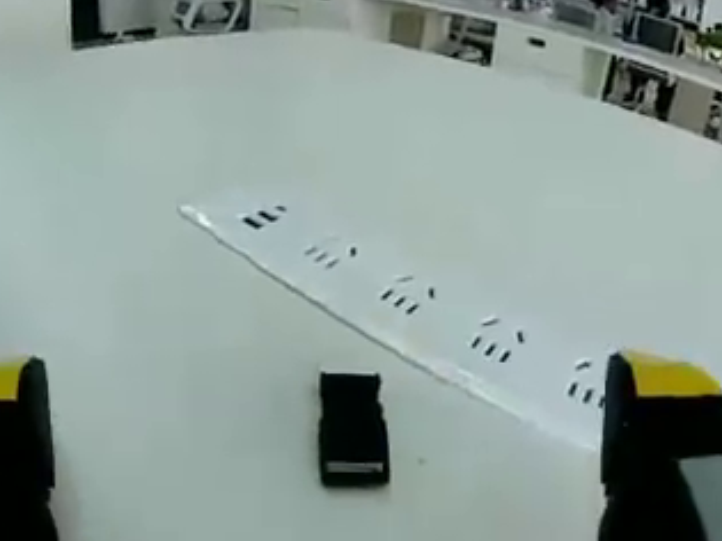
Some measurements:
> Need depth of the spot at <85, 519> from the camera.
~0.106 m
> Give me the range from the camera to the spot at <542, 315>.
~0.208 m
> Can you measure the spot at <24, 12> to the spot at <700, 335>?
~2.081 m
> Depth reading at the spot at <617, 388>?
~0.098 m
